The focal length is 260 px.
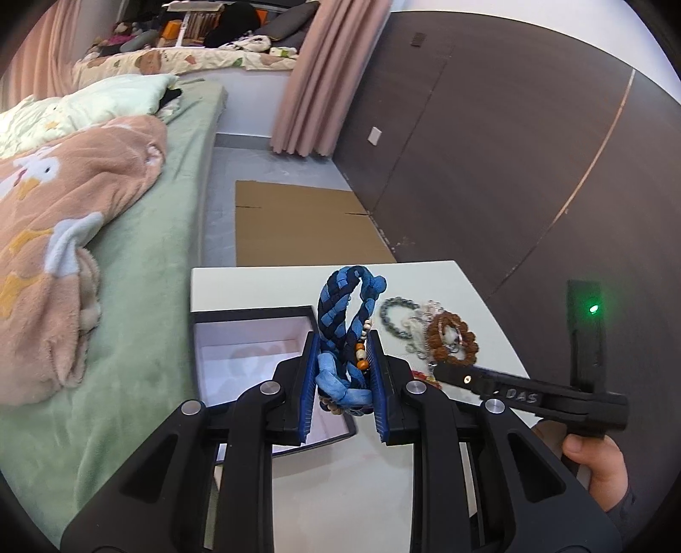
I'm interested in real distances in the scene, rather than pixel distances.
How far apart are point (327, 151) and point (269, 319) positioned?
1649 mm

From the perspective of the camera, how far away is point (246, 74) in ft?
3.744

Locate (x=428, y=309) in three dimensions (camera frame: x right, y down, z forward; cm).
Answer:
(12.3, 5.0, 34.8)

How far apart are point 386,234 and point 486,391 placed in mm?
1144

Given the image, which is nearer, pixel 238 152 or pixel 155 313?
pixel 155 313

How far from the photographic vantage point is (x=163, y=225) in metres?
0.309

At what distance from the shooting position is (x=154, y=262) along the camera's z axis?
0.262 metres

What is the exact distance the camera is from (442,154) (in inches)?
35.52

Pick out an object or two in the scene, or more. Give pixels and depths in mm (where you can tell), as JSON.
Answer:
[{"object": "open rectangular box", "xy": [251, 345], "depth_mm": 236}, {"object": "braided fabric bracelet", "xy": [347, 323]}]

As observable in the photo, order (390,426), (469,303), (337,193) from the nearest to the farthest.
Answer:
(390,426) → (469,303) → (337,193)

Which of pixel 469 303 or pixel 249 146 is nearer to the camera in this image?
pixel 469 303

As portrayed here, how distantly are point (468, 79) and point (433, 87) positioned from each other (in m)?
0.201

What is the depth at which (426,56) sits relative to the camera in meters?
0.870

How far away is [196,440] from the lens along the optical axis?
51 mm

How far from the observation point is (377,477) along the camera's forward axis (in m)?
0.186

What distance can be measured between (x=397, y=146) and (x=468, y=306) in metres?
0.993

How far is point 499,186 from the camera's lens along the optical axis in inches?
27.47

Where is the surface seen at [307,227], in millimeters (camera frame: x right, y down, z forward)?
(-147, -203, 1148)
